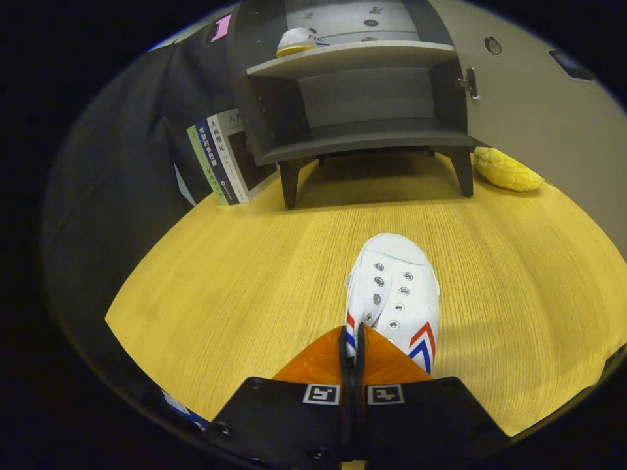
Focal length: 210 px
Please tell me the depth of the spot at pixel column 420, row 119 as seen from the camera. Answer in inches. Digits only.
14.8
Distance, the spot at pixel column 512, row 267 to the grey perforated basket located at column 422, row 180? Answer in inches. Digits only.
No grey perforated basket in this image.
